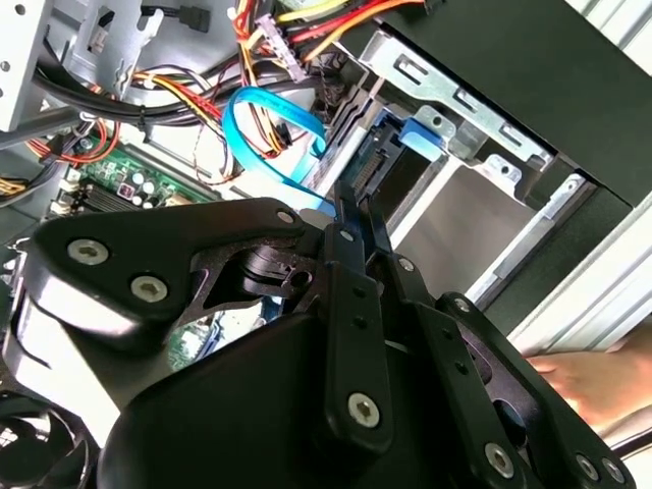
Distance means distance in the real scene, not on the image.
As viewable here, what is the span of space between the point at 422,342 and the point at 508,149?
94 mm

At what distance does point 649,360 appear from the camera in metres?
0.404

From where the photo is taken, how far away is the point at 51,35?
260mm

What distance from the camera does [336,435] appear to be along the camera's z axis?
60 mm

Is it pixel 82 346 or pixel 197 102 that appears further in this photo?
pixel 197 102

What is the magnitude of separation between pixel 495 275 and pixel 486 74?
8.4cm

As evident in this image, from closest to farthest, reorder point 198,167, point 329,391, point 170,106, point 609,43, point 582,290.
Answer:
point 329,391 < point 609,43 < point 170,106 < point 198,167 < point 582,290

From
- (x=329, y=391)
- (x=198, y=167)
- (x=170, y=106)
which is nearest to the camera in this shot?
(x=329, y=391)

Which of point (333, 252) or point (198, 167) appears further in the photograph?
point (198, 167)

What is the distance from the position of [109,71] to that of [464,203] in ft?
0.755

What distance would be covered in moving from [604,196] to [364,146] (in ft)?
0.312

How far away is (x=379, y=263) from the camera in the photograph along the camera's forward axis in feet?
0.417

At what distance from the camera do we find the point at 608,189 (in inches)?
6.02

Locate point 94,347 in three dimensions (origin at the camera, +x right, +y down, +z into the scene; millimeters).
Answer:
(-39, 18, 67)

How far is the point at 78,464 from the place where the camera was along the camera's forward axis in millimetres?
318

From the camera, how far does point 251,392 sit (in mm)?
68

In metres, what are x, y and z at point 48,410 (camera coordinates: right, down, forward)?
(-0.232, 0.141, 0.335)

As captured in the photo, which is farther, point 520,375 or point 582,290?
point 582,290

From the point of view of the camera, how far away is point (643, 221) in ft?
1.149

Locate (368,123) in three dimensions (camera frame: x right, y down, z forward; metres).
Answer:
(0.018, -0.050, 0.170)

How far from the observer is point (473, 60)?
0.131 metres

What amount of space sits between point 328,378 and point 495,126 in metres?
0.119

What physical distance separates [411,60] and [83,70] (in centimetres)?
19.8
